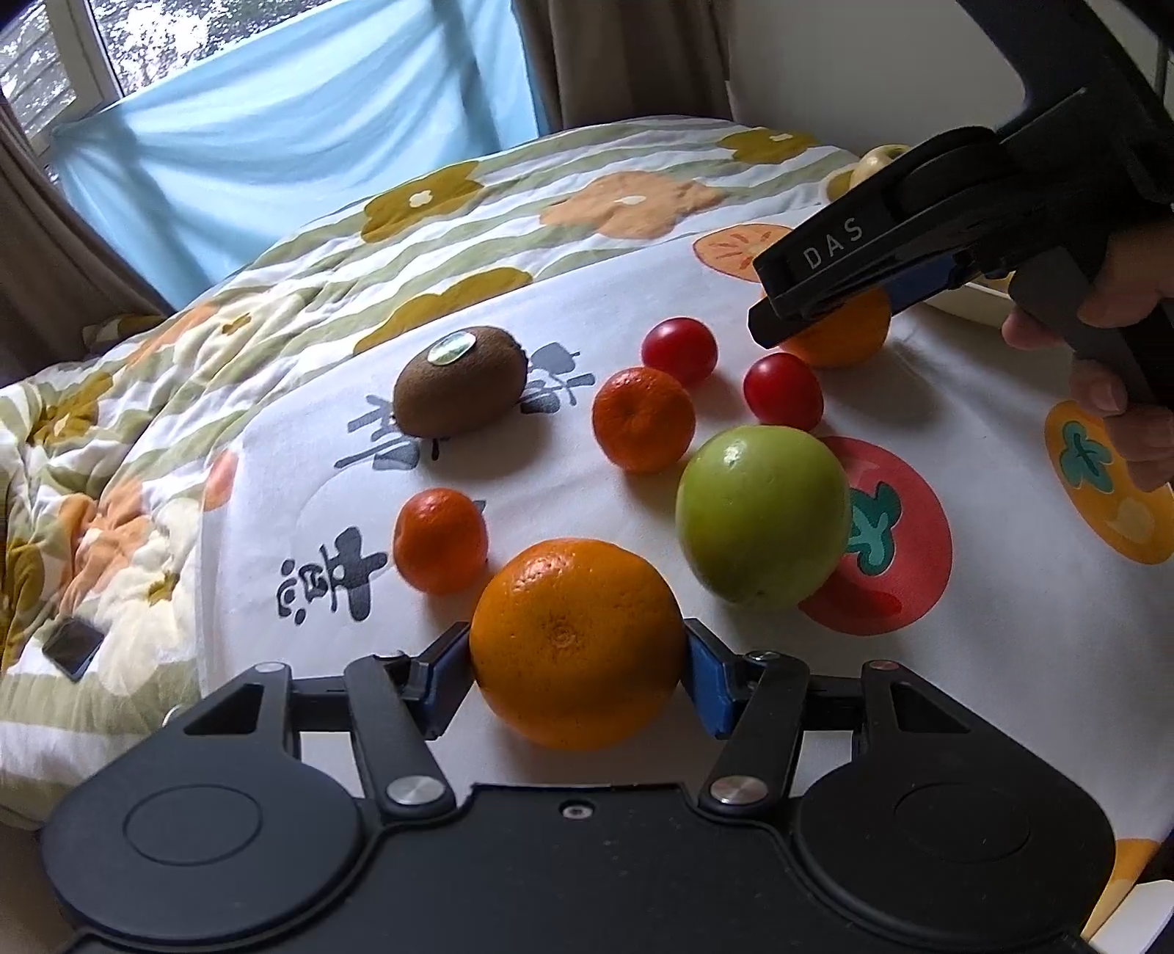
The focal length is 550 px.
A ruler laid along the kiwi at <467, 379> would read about 64 millimetres.
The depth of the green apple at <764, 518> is 140 millimetres.
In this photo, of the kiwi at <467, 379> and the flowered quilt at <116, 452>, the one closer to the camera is the kiwi.
